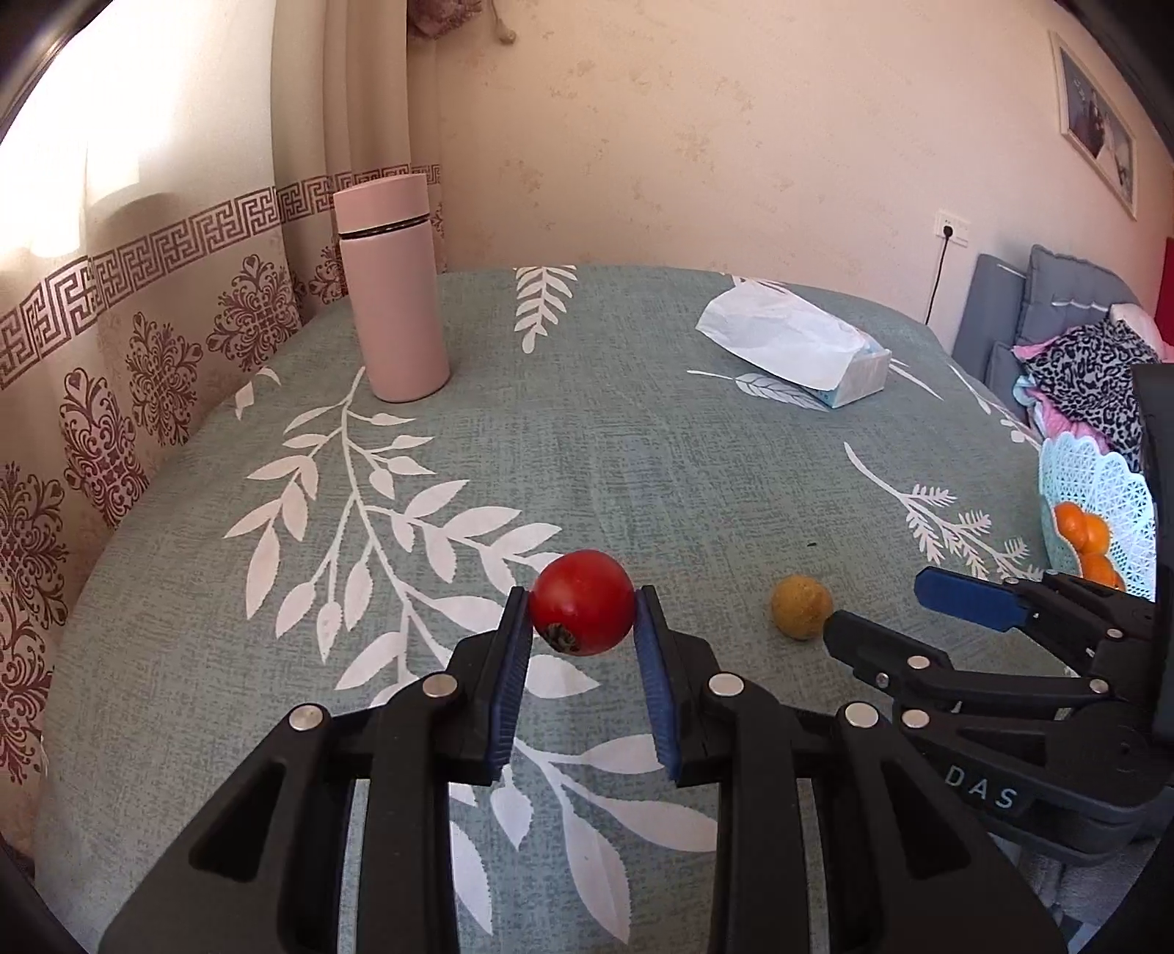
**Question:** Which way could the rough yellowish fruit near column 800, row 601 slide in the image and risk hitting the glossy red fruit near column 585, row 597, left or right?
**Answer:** left

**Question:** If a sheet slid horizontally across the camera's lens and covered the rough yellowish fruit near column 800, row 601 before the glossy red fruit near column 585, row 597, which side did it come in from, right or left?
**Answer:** right

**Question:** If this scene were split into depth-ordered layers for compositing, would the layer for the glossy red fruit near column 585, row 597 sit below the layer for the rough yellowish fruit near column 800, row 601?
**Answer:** no

